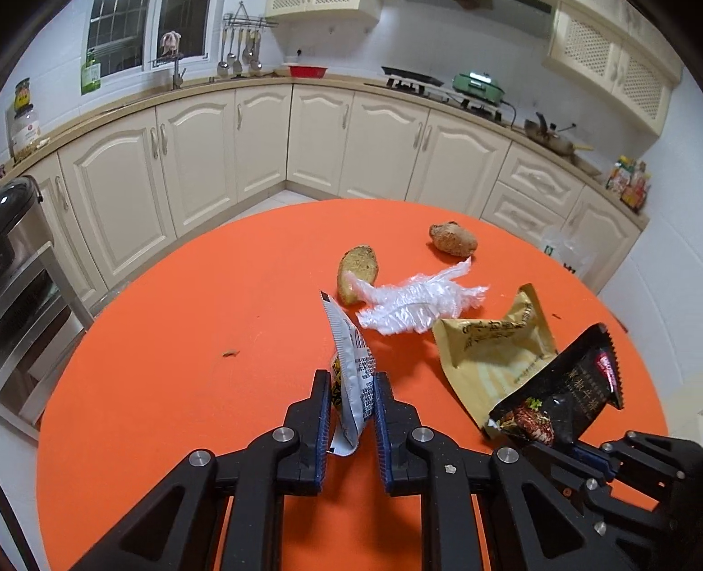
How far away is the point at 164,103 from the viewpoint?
0.784 m

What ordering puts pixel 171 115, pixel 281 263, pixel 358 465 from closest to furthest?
pixel 358 465 → pixel 281 263 → pixel 171 115

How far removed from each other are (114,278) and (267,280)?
3.912 feet

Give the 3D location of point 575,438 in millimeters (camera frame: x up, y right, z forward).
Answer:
(-74, 114, 96)

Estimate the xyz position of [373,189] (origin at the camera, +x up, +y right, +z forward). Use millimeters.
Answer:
(528, 117, 1514)

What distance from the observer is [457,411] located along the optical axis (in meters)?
0.147

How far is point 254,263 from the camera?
0.213 metres

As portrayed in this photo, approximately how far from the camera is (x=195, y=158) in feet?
3.554

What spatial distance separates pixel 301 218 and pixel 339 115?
1366mm

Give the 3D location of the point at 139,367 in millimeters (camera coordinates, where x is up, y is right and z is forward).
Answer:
(-46, -127, 133)

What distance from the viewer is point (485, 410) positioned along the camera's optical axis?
0.485 feet

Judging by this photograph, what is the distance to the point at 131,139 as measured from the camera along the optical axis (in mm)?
744

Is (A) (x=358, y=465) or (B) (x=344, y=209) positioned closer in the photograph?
(A) (x=358, y=465)

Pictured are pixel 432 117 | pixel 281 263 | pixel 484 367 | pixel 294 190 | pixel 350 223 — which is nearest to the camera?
pixel 484 367

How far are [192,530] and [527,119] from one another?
177.2 centimetres

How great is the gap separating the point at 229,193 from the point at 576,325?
5.057ft

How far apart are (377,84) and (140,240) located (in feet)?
4.698

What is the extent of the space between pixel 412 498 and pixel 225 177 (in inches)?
59.87

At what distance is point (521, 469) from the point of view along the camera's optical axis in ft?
0.188

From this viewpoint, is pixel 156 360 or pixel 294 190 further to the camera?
pixel 294 190

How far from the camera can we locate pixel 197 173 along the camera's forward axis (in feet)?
3.720

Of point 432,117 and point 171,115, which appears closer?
point 171,115

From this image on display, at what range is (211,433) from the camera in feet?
0.384
